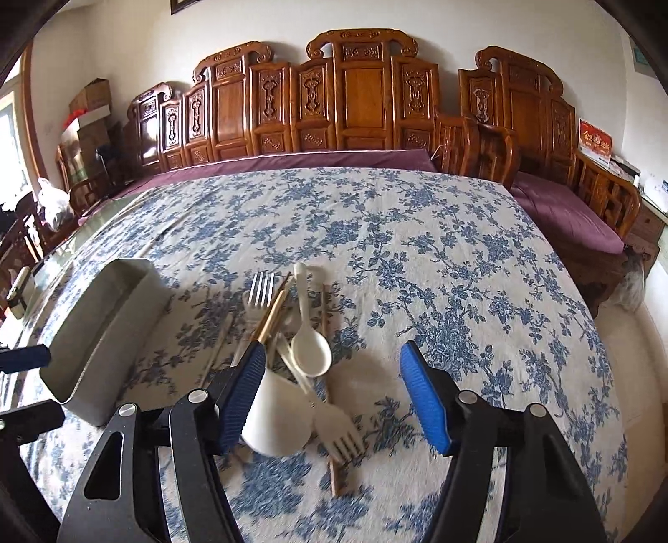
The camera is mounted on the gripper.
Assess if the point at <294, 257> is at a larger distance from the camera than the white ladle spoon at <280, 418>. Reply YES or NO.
YES
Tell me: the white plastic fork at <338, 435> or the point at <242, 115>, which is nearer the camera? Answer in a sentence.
The nearer to the camera, of the white plastic fork at <338, 435> and the point at <242, 115>, is the white plastic fork at <338, 435>.
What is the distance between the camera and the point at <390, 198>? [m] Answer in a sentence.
The estimated depth of the point at <390, 198> from the camera is 0.432 meters.
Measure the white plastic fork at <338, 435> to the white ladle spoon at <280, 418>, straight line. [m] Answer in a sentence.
The 3D distance between the white plastic fork at <338, 435> and the white ladle spoon at <280, 418> comes to 0.041 meters.
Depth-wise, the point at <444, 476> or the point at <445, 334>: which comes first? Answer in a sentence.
Depth-wise, of the point at <444, 476> and the point at <445, 334>, the nearer is the point at <444, 476>.
